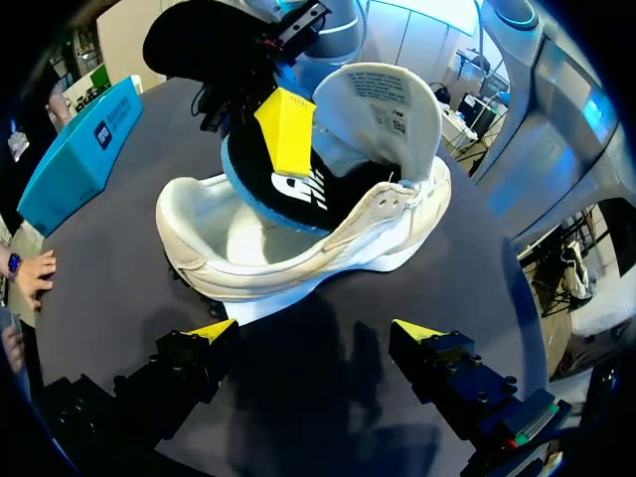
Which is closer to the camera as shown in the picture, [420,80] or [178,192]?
[420,80]

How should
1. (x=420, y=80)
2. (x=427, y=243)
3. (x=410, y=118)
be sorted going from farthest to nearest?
(x=427, y=243), (x=410, y=118), (x=420, y=80)

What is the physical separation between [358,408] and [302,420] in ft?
0.163

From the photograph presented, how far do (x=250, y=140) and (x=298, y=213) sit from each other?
46mm

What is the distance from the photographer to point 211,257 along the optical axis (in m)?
0.096

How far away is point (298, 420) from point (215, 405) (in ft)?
0.249

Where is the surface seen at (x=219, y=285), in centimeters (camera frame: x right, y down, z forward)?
(-5.3, 2.3, 10.4)

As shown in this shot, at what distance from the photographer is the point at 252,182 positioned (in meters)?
0.095

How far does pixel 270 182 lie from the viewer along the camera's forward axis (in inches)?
3.90

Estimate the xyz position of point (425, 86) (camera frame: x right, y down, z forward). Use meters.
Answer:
(0.049, -0.070, 0.065)

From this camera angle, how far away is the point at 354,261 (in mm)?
136

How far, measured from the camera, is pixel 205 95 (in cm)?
11.4

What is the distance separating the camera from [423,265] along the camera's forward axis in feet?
0.678

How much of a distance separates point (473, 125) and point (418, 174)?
2.409 m

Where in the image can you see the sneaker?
[298,247]

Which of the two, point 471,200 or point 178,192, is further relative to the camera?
point 471,200

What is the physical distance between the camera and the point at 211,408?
12.7 centimetres

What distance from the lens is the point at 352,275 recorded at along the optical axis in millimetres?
197
